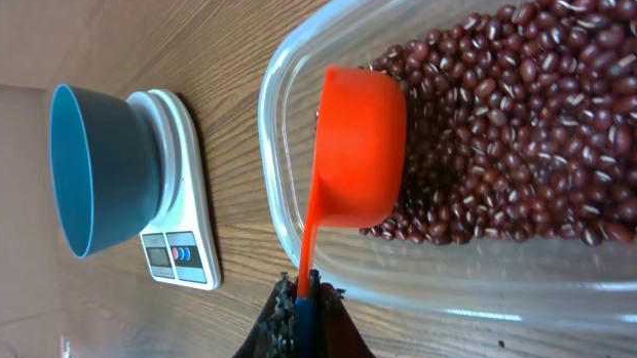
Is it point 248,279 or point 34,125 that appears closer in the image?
point 248,279

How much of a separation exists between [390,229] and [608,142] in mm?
90

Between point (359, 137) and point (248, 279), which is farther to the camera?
point (248, 279)

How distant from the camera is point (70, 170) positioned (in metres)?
0.375

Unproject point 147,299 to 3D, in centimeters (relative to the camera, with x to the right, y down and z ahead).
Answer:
(-25.0, 17.5, 48.1)

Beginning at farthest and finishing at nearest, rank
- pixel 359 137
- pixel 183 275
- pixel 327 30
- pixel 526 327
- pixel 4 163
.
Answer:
pixel 4 163 > pixel 183 275 > pixel 526 327 > pixel 327 30 > pixel 359 137

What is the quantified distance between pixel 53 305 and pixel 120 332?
511mm

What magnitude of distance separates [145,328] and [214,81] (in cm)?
40.1

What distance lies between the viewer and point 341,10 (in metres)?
0.125

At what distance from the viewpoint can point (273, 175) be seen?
15.8 cm

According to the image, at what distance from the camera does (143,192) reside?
0.984 ft

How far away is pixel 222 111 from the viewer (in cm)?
31.3

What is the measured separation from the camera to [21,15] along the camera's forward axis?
22.00 inches

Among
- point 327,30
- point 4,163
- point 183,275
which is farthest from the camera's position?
point 4,163

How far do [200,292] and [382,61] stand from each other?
32.5 centimetres

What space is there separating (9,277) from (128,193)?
883 mm

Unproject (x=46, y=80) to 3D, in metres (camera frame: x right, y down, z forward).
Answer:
(-0.690, -0.251, 0.828)

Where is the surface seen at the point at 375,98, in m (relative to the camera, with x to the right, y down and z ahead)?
(0.020, -0.028, 0.117)

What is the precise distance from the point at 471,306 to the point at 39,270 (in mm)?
1150

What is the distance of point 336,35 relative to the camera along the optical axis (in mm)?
135

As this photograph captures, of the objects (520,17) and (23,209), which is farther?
(23,209)

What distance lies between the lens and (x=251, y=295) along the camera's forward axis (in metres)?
0.304

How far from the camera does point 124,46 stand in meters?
0.470
